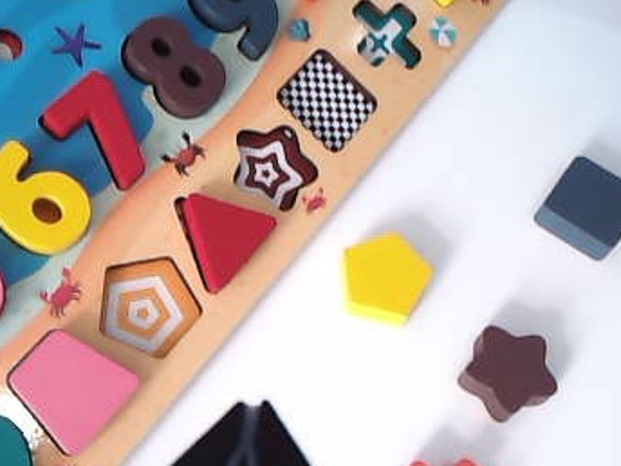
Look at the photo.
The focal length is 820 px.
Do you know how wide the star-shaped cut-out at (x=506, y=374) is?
33 millimetres
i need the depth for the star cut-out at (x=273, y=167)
322 millimetres
